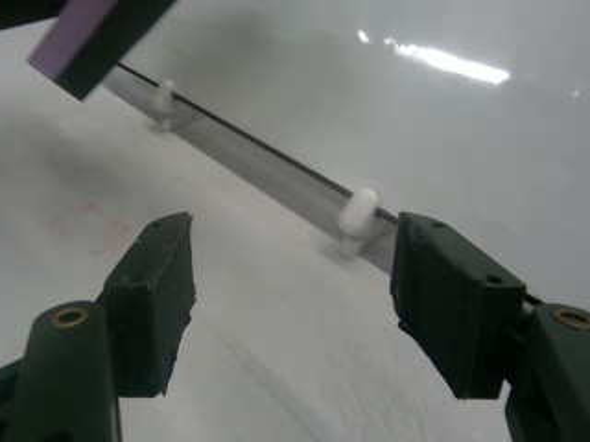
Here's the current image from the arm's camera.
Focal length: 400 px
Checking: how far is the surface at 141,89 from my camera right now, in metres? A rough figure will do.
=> 0.33 metres.
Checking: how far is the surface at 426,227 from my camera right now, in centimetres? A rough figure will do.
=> 9 centimetres.
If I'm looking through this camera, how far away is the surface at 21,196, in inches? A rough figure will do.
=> 9 inches.
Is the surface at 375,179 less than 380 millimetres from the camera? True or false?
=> True.
